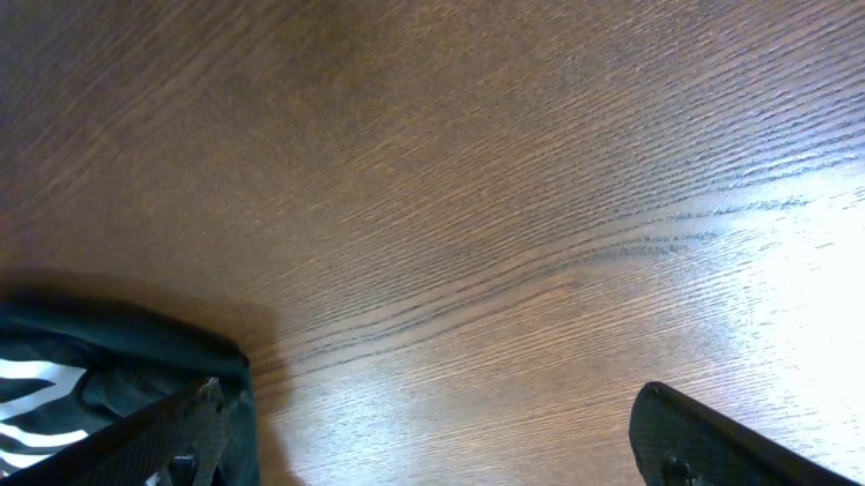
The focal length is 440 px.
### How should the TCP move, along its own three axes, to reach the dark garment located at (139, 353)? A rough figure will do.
left 19 cm; down 11 cm; forward 16 cm

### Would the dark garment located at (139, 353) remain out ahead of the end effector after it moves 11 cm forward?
yes

